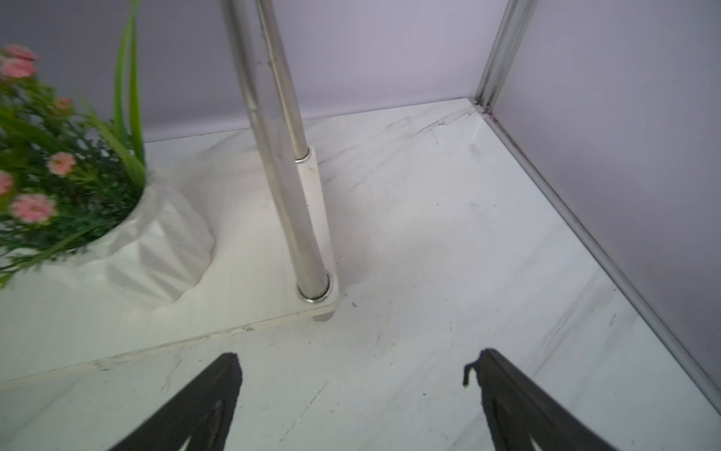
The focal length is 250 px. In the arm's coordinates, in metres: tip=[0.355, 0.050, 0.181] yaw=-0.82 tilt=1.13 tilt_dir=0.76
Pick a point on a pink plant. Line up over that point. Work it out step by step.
Pink plant: pixel (61, 163)
Where the gripper would land: (361, 406)
Gap right in the picture ≈ -0.140 m
Gap up in the picture ≈ 0.073 m
Picture right, in the arm's axes = (cos(yaw), sin(yaw)) = (cos(-0.82), sin(-0.82)) = (0.682, -0.731)
Picture up, in the arm's axes = (-sin(yaw), cos(yaw)) = (0.731, 0.682)
Move = gap right × picture right + gap up × picture up = -0.140 × (0.682, -0.731) + 0.073 × (0.731, 0.682) = (-0.042, 0.152) m
Target = tip + move = (0.355, 0.050) + (-0.042, 0.152) = (0.313, 0.202) m
Length of the move = √((-0.042)² + 0.152²) = 0.158 m
Lined up already (within 0.02 m)? 0.158 ≥ 0.02, so no
